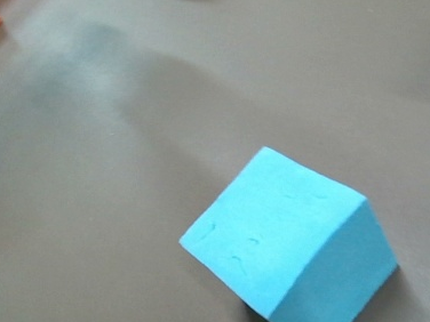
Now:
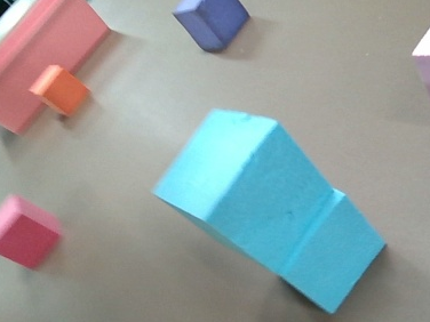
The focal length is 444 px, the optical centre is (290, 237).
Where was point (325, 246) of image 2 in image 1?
[332, 272]
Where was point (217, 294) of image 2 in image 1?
[157, 310]
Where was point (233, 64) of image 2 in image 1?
[194, 7]
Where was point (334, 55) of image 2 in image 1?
[326, 7]
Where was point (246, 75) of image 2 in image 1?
[208, 22]
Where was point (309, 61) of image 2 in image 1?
[292, 11]
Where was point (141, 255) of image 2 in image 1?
[54, 242]
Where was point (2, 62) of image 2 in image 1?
out of view
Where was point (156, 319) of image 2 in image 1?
out of view
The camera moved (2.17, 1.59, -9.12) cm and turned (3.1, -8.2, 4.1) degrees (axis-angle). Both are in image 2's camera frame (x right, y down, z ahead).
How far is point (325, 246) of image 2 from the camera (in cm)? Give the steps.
Same point in image 1: (332, 272)
Lens distortion: small
With the camera's turn undone = (332, 272) rotated by (-3.1, 8.2, -4.1) degrees = (401, 292)
Parallax in x = 401 - 325 = 76 px
Pixels from centre = 401 - 290 = 111 px
Depth = (focal length * move right - pixels from centre * move ahead) / parallax = (444 * 2.17 - 111 * (-9.12)) / 76 = (963.48 - (-1012.32)) / 76 = 1975.8 / 76 = 26.0 cm
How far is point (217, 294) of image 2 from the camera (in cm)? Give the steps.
Same point in image 1: (157, 310)
Lens distortion: small
With the camera's turn undone = (157, 310) rotated by (-3.1, 8.2, -4.1) degrees = (229, 339)
Parallax in y = 339 - 294 = 45 px
Pixels from centre = 339 - 237 = 102 px
Depth = (focal length * move down - pixels from centre * move ahead) / parallax = (444 * 1.59 - 102 * (-9.12)) / 45 = (705.96 - (-930.24)) / 45 = 1636.2 / 45 = 36.4 cm
